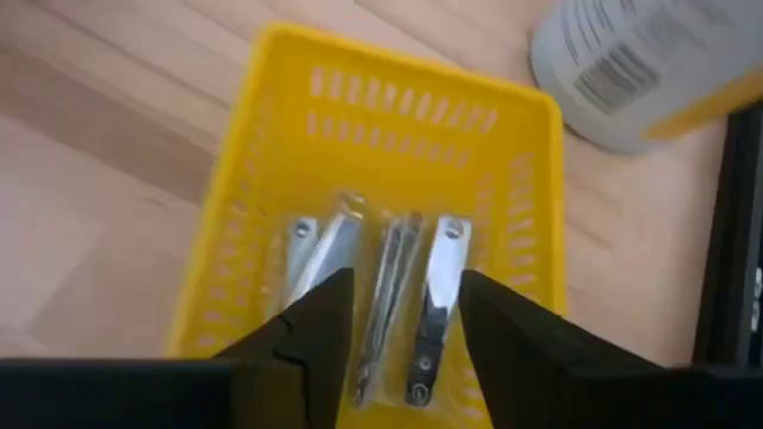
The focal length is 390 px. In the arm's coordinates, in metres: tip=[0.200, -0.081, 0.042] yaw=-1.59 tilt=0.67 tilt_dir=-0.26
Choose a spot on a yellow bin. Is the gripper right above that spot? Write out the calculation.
Yellow bin: at (256, 179)
Where the gripper would land: (381, 297)
Error right in the picture ≈ -0.050 m
Error up in the picture ≈ 0.038 m
Picture right, in the arm's axes = (cos(yaw), sin(yaw)) = (cos(-1.59), sin(-1.59)) = (-0.019, -1.000)
Picture up, in the arm's axes = (-sin(yaw), cos(yaw)) = (1.000, -0.019)
Move = error right * picture right + error up * picture up = -0.050 * (-0.019, -1.000) + 0.038 * (1.000, -0.019) = (0.039, 0.049) m
New position = tip + move = (0.200, -0.081) + (0.039, 0.049) = (0.239, -0.032) m
Length of the move = sqrt(0.039^2 + 0.049^2) = 0.063 m
Lined up (within 0.02 m)? 0.063 >= 0.02, so no
